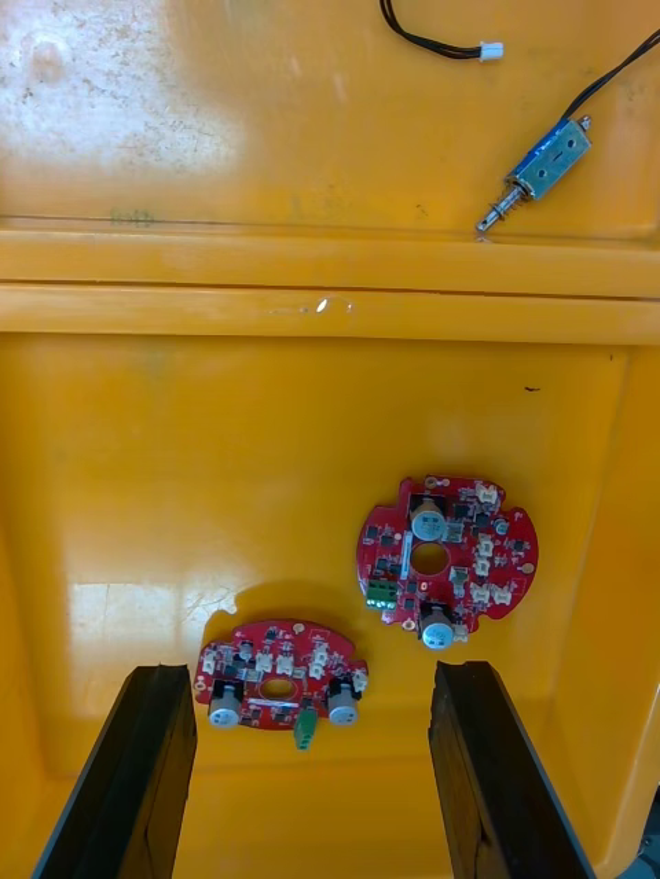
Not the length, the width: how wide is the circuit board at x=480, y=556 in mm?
91
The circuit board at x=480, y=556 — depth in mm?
272
